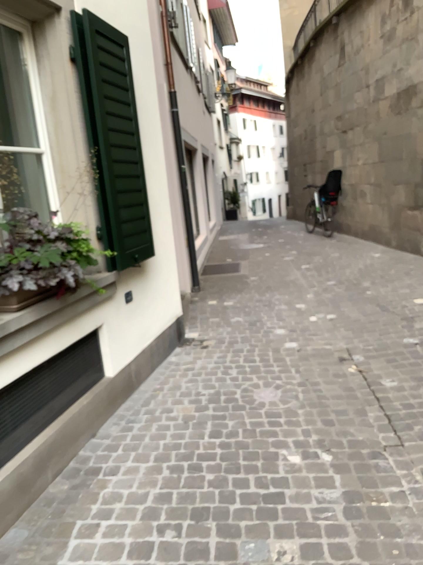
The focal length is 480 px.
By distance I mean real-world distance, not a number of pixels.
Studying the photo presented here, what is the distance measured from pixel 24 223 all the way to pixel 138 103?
6.02 ft

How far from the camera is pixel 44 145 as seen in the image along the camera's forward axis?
2.69m

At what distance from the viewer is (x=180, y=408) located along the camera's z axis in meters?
3.05

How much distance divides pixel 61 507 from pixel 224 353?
1.99 metres

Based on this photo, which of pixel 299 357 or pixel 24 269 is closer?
pixel 24 269

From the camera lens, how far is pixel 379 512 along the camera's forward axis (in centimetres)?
207

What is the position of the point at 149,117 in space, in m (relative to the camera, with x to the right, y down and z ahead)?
(-0.51, -1.33, 3.86)

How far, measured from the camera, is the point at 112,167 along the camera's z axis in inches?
117

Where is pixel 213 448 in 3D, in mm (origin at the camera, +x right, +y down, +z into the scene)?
(7, 910, 2592)

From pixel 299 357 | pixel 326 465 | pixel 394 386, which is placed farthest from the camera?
pixel 299 357

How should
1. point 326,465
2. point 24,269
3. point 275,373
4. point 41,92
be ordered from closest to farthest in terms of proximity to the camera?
1. point 24,269
2. point 326,465
3. point 41,92
4. point 275,373

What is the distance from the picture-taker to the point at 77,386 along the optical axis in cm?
279

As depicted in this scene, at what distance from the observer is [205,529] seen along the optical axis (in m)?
2.00

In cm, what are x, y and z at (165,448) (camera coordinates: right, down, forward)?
(-26, 92, 261)

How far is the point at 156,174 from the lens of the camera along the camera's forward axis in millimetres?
3916

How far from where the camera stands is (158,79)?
4.09 metres

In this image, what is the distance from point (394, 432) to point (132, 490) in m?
1.47

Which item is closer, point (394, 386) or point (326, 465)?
point (326, 465)

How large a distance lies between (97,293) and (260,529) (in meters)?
1.56

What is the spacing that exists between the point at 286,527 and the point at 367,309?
127 inches

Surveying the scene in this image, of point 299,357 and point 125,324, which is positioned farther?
point 299,357

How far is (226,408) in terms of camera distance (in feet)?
9.90

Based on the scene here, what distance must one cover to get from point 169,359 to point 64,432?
1432mm
